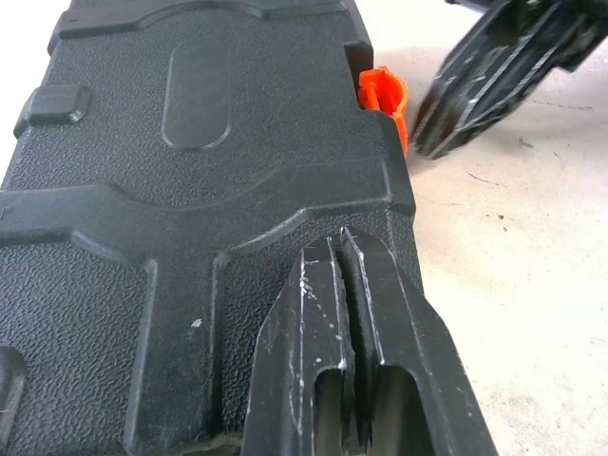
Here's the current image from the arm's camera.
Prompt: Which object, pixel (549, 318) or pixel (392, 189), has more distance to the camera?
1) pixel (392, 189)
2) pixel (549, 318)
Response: 2)

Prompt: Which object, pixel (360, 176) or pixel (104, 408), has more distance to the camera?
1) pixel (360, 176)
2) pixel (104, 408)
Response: 1)

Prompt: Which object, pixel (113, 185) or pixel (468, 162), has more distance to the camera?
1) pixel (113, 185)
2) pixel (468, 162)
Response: 2)

